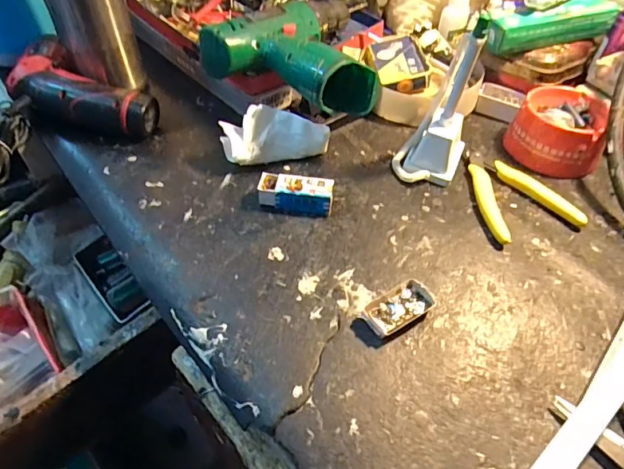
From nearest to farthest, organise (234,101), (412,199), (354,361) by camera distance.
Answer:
(354,361)
(412,199)
(234,101)

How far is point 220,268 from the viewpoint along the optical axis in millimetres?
345

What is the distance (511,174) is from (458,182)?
0.05m

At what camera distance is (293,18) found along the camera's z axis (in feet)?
1.43

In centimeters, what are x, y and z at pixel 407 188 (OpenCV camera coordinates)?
(8.5, -4.0, 40.7)

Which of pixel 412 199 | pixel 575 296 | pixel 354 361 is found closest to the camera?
pixel 354 361

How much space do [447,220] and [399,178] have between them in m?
0.06

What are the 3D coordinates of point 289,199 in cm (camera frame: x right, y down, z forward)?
(-1.8, -2.9, 37.3)

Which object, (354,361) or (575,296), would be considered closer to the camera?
(354,361)

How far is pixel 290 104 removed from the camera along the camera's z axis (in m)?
0.48

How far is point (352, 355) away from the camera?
299mm

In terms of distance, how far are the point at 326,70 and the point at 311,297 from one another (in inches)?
6.99

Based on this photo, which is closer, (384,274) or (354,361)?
(354,361)

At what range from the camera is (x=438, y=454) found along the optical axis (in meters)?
0.26

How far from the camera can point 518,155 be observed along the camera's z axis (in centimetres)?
44.1

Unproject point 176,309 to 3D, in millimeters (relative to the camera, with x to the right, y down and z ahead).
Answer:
(-96, 53, 326)

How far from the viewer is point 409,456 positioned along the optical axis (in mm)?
262

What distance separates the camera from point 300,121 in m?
0.41

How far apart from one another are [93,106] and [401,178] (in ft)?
0.95

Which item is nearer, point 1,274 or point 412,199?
point 412,199

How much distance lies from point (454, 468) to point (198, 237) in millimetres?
238

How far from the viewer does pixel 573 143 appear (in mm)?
409

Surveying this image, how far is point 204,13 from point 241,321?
38.8 cm
